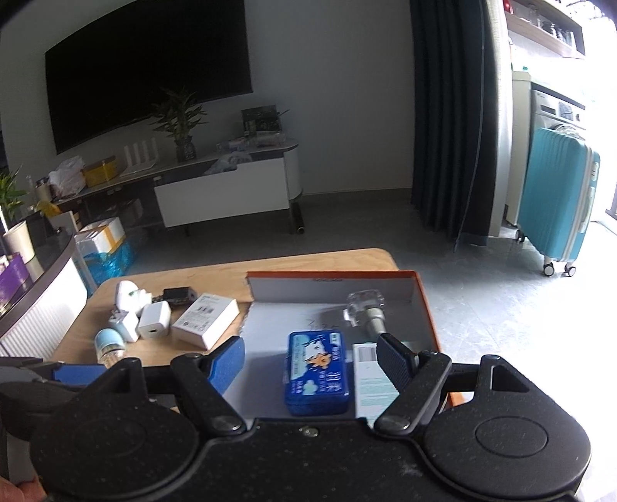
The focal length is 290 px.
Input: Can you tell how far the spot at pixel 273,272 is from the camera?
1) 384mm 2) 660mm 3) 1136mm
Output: 1
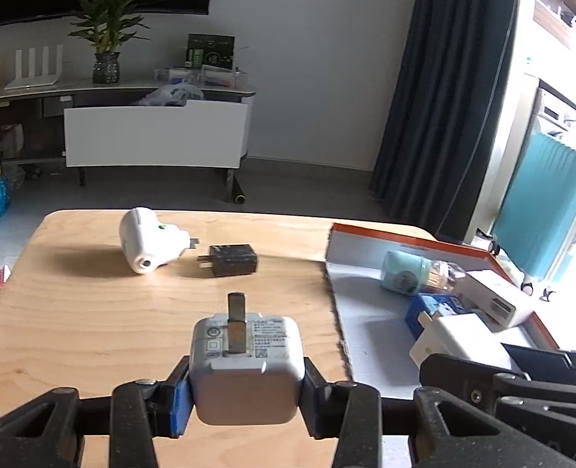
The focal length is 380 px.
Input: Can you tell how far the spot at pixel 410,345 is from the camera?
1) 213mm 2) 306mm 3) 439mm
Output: 2
